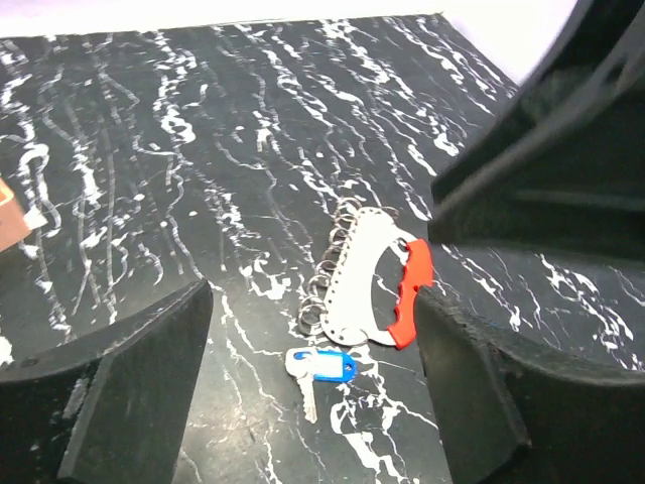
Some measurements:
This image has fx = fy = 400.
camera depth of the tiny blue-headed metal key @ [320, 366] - 29.8 cm
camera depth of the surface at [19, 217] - 28.7 cm
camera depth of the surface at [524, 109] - 14.3 cm
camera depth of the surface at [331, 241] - 36.3 cm
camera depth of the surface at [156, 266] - 31.4 cm
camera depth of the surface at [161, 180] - 36.2 cm
